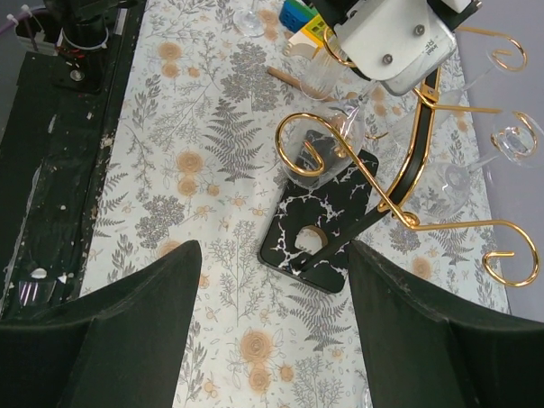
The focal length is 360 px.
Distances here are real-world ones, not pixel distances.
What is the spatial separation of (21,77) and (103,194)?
223mm

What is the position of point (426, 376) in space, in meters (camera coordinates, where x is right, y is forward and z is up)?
(0.032, 0.072, -0.036)

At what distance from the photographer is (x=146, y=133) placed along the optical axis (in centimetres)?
55.1

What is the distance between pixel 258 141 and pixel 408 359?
540 millimetres

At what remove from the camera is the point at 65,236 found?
1.553 ft

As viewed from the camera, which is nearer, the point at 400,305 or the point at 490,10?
the point at 400,305

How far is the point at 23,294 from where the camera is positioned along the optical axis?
1.429ft

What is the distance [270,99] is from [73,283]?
427mm

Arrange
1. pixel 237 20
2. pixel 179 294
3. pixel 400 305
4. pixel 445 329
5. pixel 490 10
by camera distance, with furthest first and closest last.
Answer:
pixel 490 10 → pixel 237 20 → pixel 179 294 → pixel 400 305 → pixel 445 329

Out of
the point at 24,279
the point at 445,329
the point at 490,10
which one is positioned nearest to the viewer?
the point at 445,329

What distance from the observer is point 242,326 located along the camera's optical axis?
493 mm

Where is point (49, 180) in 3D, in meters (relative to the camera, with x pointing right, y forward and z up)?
(-0.309, 0.490, 0.032)

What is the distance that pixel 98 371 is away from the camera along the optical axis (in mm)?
67

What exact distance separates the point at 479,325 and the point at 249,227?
0.49m

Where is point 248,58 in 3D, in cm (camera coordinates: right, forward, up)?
(-4.4, 65.7, 27.1)

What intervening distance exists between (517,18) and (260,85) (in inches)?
21.67

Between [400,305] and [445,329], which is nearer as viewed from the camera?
[445,329]

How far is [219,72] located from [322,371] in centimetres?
51.6

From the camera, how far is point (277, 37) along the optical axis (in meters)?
0.69

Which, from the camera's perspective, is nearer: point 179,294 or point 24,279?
point 179,294

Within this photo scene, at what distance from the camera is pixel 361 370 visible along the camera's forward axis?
1.701 ft

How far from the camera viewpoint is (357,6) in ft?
0.73

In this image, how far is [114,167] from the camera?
51.9 cm
